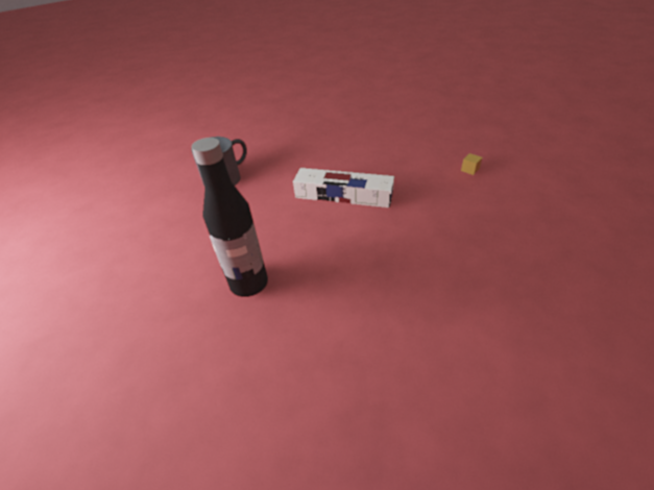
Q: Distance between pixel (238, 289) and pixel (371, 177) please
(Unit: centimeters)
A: 31.6 cm
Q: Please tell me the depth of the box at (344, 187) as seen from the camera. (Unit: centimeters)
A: 68.1 cm
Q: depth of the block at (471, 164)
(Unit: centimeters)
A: 73.4 cm
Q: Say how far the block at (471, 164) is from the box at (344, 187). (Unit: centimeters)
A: 25.9 cm
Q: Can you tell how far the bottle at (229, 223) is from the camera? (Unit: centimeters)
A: 46.3 cm
